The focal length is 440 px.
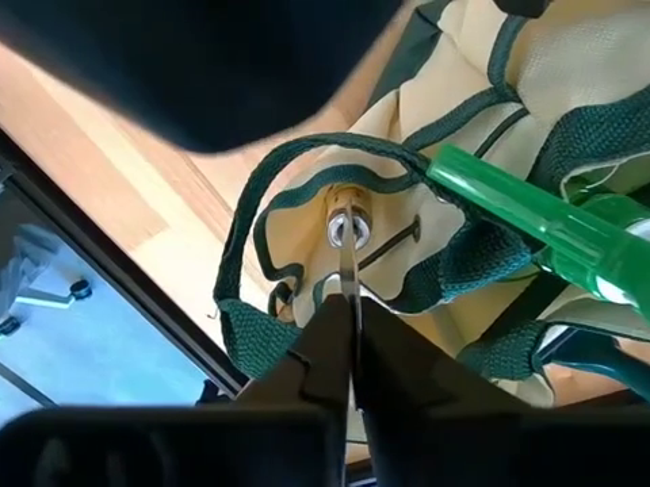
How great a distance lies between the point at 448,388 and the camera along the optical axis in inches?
2.49

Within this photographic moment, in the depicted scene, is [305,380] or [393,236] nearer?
[305,380]

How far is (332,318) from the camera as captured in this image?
0.09m

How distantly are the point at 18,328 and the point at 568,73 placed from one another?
1939 mm

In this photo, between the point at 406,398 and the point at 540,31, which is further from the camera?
the point at 540,31

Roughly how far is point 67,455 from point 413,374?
4.8 cm

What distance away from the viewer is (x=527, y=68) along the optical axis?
13.3 cm

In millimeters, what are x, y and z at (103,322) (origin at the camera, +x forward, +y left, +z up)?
(1547, 794, -284)

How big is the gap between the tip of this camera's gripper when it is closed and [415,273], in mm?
42

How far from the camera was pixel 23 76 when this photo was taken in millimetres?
251

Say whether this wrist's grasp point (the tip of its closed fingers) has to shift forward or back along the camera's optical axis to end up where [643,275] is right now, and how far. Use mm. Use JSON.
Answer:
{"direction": "back", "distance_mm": 21}

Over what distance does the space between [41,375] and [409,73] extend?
205.6 centimetres

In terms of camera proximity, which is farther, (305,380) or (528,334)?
(528,334)

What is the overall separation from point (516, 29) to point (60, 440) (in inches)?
6.15

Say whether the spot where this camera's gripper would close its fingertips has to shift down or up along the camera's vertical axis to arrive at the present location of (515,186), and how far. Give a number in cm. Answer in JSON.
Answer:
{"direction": "up", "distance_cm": 3.3}

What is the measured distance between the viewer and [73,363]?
1.69 m

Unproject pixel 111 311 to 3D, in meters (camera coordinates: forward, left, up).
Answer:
(1.513, 0.747, -0.239)

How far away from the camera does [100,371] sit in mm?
1708

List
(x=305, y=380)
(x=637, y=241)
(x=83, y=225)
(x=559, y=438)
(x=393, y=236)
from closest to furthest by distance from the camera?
(x=559, y=438) → (x=305, y=380) → (x=637, y=241) → (x=393, y=236) → (x=83, y=225)

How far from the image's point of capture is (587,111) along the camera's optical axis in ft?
0.38

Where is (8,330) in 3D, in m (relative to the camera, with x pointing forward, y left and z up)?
(1.596, 1.181, -0.327)

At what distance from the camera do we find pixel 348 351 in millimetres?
78

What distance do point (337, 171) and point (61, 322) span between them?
1728 millimetres

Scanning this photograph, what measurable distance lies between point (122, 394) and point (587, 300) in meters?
1.96

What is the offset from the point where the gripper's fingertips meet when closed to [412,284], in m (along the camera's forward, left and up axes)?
(0.035, -0.021, 0.005)

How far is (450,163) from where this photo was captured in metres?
0.12

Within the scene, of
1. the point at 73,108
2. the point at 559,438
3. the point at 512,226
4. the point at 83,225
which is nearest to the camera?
the point at 559,438
